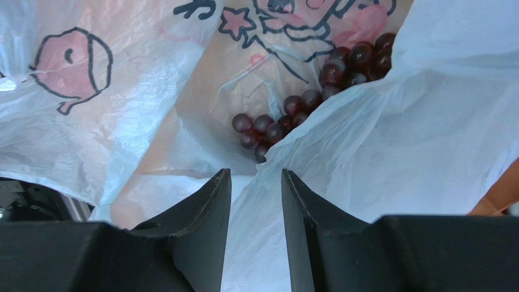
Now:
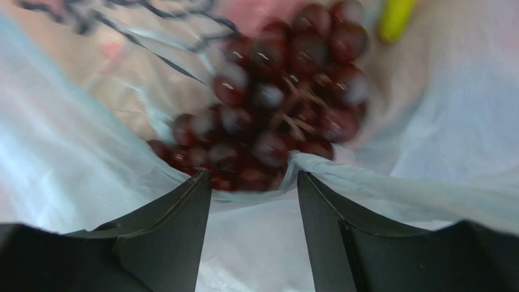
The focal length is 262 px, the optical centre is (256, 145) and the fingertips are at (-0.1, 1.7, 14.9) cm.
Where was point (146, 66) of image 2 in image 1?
[275, 69]
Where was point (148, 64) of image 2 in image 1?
[276, 68]
